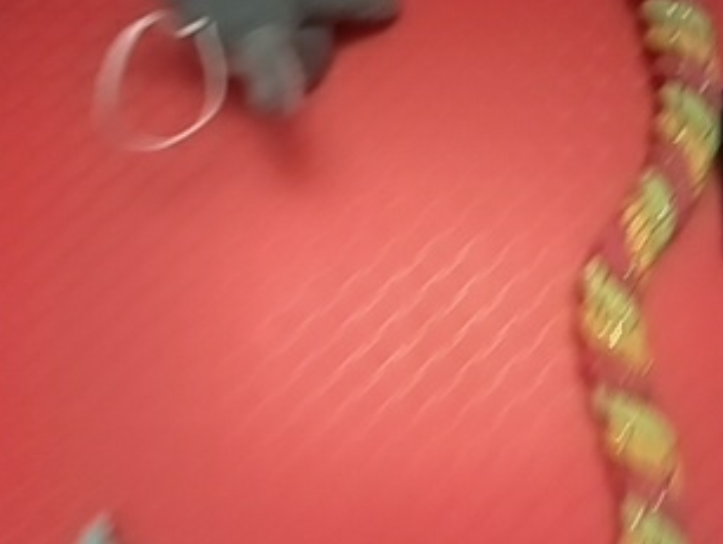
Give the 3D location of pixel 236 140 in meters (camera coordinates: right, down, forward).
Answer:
(-0.039, -0.041, 0.251)

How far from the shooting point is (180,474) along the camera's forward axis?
22.6cm

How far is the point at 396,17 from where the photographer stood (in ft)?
0.840

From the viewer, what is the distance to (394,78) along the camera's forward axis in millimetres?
251

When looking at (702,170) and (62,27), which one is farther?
(62,27)

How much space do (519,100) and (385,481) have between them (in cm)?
12.4

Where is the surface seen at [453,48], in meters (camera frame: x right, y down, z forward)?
(0.029, -0.071, 0.252)

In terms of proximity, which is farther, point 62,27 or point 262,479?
point 62,27

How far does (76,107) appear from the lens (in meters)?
0.259

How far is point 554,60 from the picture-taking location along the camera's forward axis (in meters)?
0.249

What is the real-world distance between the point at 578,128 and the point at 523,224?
0.036m

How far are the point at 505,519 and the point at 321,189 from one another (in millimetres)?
113

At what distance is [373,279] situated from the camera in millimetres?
236

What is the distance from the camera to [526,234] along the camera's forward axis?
0.774 feet

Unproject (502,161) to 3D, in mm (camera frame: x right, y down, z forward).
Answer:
(43, -34, 242)

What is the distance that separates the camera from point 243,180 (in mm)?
247

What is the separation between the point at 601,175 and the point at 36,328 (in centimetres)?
17.9

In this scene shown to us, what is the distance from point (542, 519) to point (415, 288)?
0.077 meters

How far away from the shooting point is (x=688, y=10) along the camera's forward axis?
237mm

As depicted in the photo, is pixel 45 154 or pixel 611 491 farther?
pixel 45 154

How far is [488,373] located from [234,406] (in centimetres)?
7.6
